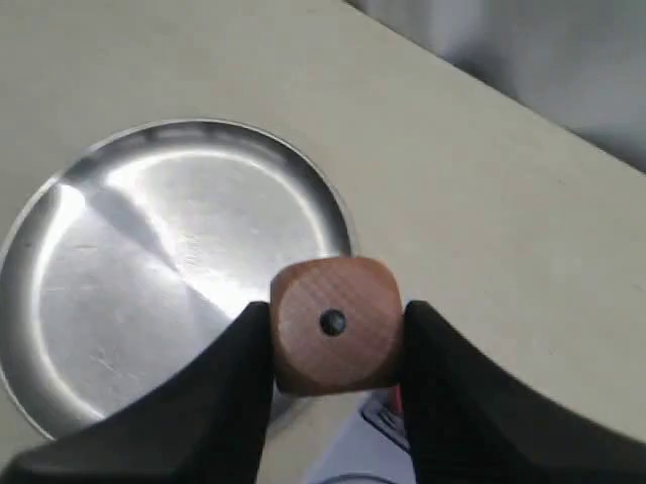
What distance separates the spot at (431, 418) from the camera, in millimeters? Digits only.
90
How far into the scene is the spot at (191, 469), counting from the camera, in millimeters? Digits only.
64
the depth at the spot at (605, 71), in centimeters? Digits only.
36.8
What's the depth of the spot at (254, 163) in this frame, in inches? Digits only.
15.8
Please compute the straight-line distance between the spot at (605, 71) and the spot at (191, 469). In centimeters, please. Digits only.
40.4
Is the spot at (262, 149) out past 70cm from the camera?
no
